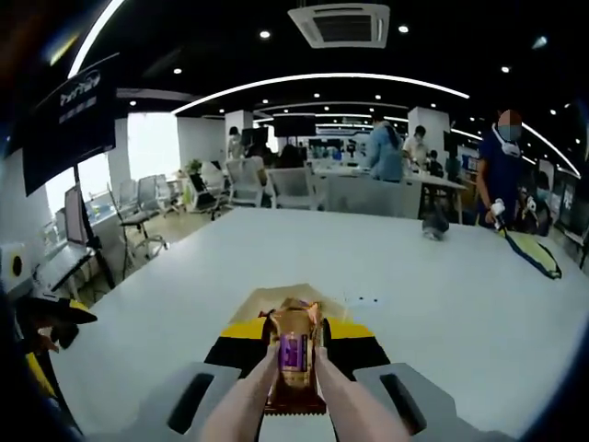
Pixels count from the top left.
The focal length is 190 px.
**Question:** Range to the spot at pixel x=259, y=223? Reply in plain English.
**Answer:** Maybe 0.857 metres.

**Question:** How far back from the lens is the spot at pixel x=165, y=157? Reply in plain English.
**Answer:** It's roughly 4.112 metres from the lens.

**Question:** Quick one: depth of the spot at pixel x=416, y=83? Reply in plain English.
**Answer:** Roughly 2.458 metres.

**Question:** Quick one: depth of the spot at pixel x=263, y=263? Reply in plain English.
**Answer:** 0.553 metres from the camera.

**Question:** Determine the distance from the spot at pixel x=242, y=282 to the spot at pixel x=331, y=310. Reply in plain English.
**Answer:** They're about 0.241 metres apart.

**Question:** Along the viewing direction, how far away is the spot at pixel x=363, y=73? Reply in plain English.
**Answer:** Its depth is about 2.629 metres.

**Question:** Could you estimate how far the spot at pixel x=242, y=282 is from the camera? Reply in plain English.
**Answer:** The spot at pixel x=242, y=282 sits about 0.472 metres away.

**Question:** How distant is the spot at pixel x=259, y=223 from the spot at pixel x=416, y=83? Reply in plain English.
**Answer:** Looks like 4.060 metres.

